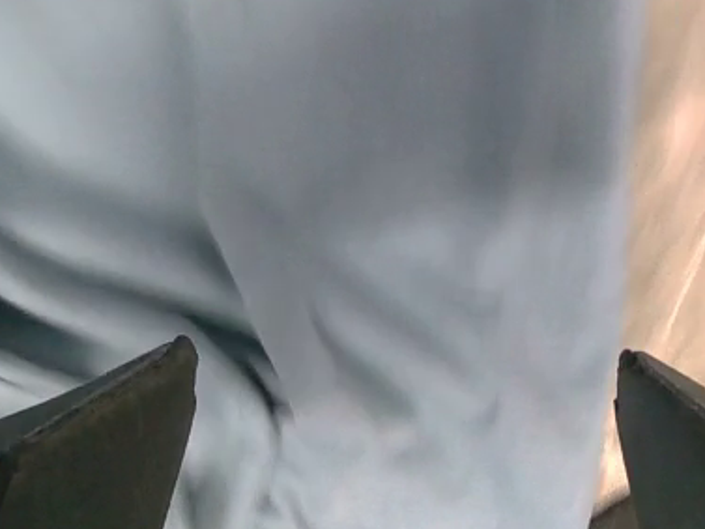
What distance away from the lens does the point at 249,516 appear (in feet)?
0.762

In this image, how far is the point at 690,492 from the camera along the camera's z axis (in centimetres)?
10.0

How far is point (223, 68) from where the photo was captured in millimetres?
174

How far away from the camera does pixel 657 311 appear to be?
22.8 centimetres

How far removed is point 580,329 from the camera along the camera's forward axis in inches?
8.81

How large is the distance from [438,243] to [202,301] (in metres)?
0.065

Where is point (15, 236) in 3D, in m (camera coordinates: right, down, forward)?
(-0.079, -0.007, 0.183)

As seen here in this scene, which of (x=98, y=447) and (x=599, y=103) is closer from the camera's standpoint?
(x=98, y=447)

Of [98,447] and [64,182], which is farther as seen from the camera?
[64,182]

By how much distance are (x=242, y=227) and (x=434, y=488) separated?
0.370 ft

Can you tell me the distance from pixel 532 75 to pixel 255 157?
74 mm

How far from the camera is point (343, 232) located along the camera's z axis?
7.74 inches

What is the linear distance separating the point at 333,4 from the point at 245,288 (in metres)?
0.076

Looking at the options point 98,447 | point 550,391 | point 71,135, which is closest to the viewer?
point 98,447

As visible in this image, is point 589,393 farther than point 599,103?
Yes

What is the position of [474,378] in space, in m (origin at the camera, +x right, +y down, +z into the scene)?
(0.038, 0.035, 0.225)

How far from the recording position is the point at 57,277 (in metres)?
0.188

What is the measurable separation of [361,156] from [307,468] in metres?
0.100

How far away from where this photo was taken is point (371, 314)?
0.208 metres

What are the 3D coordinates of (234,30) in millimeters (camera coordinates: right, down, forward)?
(-26, -53, 171)

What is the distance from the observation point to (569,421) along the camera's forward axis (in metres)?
0.239

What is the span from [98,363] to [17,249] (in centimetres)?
3.6

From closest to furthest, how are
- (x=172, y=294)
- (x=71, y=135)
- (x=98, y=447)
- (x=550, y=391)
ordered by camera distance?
1. (x=98, y=447)
2. (x=71, y=135)
3. (x=172, y=294)
4. (x=550, y=391)
